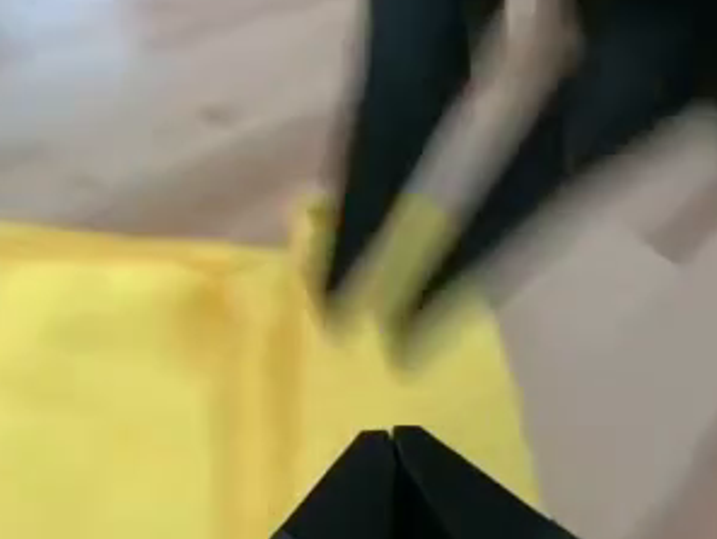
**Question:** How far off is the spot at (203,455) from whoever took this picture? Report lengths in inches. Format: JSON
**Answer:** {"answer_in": 9.3}

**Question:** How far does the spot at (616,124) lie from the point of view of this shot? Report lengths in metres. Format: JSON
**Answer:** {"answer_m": 0.127}

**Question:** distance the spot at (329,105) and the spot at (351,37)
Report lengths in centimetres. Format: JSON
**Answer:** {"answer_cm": 7.1}

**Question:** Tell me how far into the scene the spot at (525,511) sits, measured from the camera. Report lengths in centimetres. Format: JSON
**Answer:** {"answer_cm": 7.7}

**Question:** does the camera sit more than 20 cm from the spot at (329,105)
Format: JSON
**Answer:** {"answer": true}

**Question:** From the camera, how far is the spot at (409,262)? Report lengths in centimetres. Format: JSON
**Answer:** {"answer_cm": 31.9}

